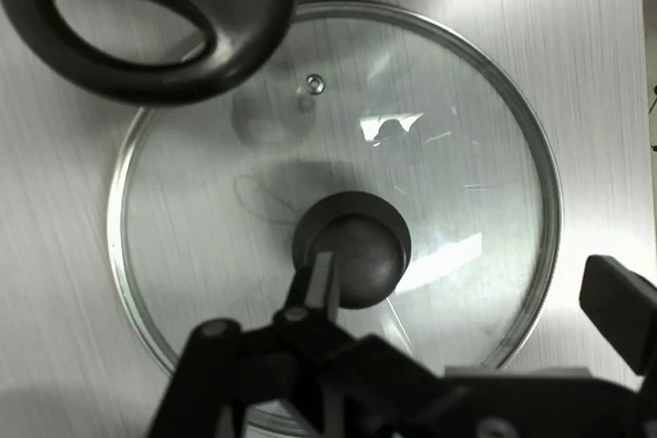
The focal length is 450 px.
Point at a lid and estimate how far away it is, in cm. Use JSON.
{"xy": [378, 111], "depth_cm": 24.4}
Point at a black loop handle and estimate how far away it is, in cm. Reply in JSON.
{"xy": [243, 25], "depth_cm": 12.8}
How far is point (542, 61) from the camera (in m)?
0.252
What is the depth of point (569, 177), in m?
0.266
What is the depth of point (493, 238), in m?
0.265
